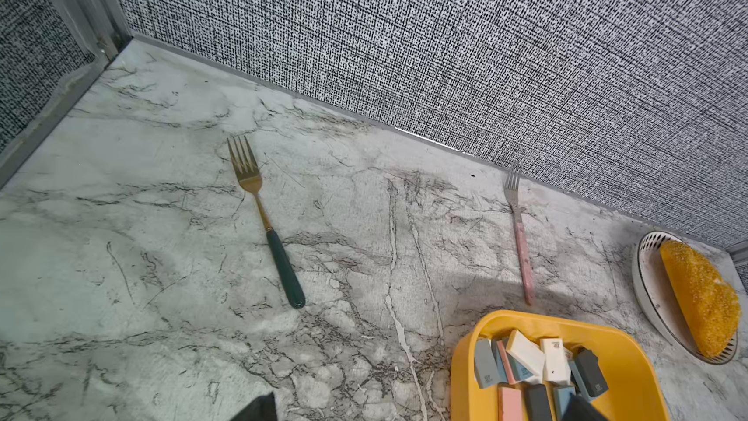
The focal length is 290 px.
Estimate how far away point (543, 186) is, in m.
0.497
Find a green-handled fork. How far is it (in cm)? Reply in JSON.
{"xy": [244, 164], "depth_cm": 32.5}
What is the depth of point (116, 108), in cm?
30.5
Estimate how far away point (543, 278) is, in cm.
41.5
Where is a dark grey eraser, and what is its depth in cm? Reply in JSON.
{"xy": [487, 375], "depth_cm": 30.7}
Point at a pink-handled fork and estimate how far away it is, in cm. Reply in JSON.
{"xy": [510, 187], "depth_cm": 46.3}
